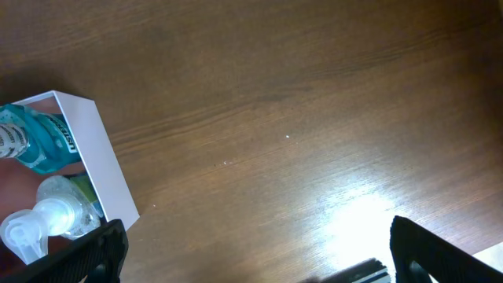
the blue mouthwash bottle at (37,142) fingertip range (millimetres): 260
